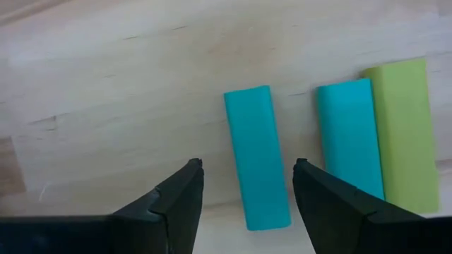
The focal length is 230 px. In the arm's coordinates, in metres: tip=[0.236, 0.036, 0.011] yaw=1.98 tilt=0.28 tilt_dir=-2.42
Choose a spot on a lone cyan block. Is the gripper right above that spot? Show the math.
Lone cyan block: at (257, 158)
Going straight down, the gripper lands at: (249, 163)
Offset right in the image ≈ 0.004 m
Offset up in the image ≈ 0.002 m
Image right, in the arm's axes = (cos(yaw), sin(yaw)) = (cos(1.98), sin(1.98)) = (-0.398, 0.917)
Image up, in the arm's axes = (-sin(yaw), cos(yaw)) = (-0.917, -0.398)
Move = offset right × image right + offset up × image up = 0.004 × (-0.398, 0.917) + 0.002 × (-0.917, -0.398) = (-0.003, 0.003) m
Goal = tip + move = (0.236, 0.036) + (-0.003, 0.003) = (0.233, 0.039) m
Length of the move = √((-0.003)² + 0.003²) = 0.004 m
Lined up (within 0.02 m)? 0.004 < 0.02, so yes
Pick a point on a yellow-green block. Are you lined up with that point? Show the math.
Yellow-green block: at (402, 134)
Going straight down, the gripper lands at: (249, 163)
Offset right in the image ≈ 0.075 m
Offset up in the image ≈ 0.017 m
Image right, in the arm's axes = (cos(yaw), sin(yaw)) = (cos(1.98), sin(1.98)) = (-0.398, 0.917)
Image up, in the arm's axes = (-sin(yaw), cos(yaw)) = (-0.917, -0.398)
Move = offset right × image right + offset up × image up = 0.075 × (-0.398, 0.917) + 0.017 × (-0.917, -0.398) = (-0.045, 0.062) m
Goal = tip + move = (0.236, 0.036) + (-0.045, 0.062) = (0.191, 0.098) m
Length of the move = √((-0.045)² + 0.062²) = 0.077 m
Lined up (within 0.02 m)? 0.077 ≥ 0.02, so no
